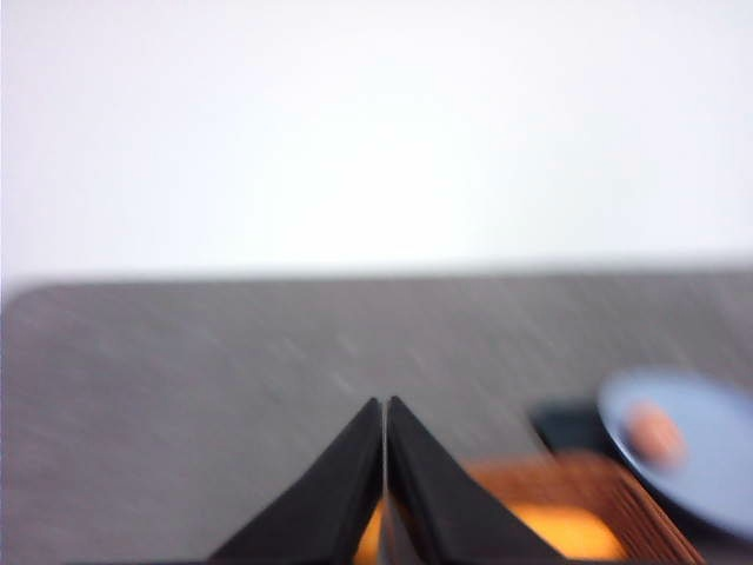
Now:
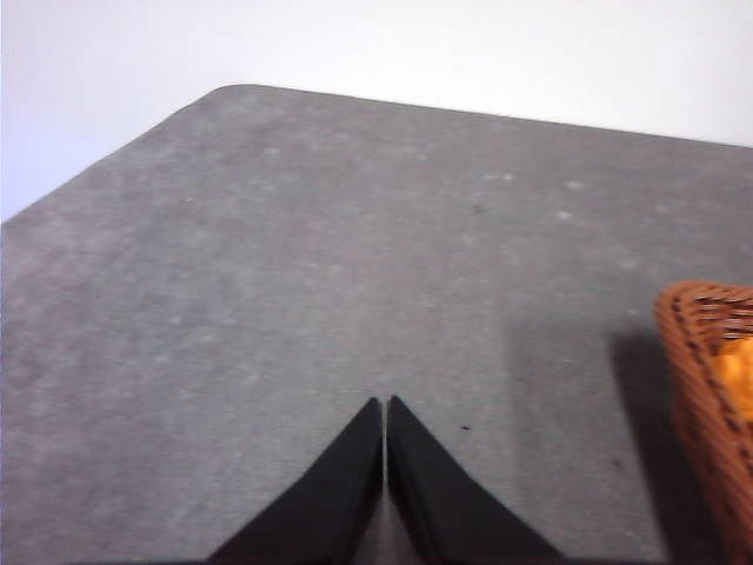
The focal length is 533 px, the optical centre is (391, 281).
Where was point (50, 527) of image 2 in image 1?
out of view
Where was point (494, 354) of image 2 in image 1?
hidden
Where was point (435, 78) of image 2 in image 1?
[207, 241]
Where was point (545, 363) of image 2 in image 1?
hidden
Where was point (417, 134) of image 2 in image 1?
[197, 302]
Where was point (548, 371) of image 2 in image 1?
hidden
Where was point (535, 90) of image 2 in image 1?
[298, 238]
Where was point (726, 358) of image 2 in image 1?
hidden
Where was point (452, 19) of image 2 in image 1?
[211, 194]
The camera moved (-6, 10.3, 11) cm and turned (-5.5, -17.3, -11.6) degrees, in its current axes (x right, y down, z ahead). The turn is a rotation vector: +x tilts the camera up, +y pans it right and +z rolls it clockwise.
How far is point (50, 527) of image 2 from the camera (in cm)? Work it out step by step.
Same point in image 1: out of view, so can't triangulate
Depth ≈ 21.6 cm
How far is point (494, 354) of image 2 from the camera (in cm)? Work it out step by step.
Same point in image 1: hidden, so can't triangulate
Depth ≈ 32.6 cm
